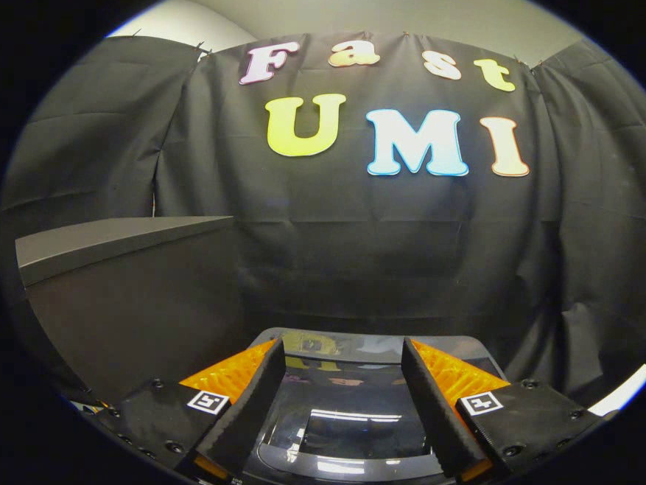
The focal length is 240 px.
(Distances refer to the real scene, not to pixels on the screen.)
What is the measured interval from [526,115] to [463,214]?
0.647m

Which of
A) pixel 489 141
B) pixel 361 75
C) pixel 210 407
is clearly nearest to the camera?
pixel 210 407

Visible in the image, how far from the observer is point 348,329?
0.839 meters

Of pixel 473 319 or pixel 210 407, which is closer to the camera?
pixel 210 407

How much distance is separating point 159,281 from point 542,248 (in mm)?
1062

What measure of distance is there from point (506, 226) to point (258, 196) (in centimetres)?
90.1

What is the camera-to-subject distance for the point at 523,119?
1.969 ft

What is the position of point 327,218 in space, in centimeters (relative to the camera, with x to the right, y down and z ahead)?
(1.4, -9.2, 80.9)

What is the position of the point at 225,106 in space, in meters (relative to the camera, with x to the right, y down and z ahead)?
(-0.437, -0.663, 0.816)

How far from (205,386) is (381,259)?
2.439 ft

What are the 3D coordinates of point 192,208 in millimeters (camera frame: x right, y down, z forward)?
(-517, -152, 846)

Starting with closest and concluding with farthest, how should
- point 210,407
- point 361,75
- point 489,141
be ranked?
point 210,407 < point 489,141 < point 361,75

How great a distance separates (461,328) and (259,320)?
0.788m

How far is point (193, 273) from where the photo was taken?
25.4 cm

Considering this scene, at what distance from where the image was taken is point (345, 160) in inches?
30.70

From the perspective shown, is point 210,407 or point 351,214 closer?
point 210,407

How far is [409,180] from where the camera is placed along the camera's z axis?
28.86 inches

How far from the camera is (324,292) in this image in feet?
2.755

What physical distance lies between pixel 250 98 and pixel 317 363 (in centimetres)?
108.2

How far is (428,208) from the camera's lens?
73.0 cm

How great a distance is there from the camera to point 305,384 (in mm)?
254

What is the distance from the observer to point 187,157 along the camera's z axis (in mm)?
820
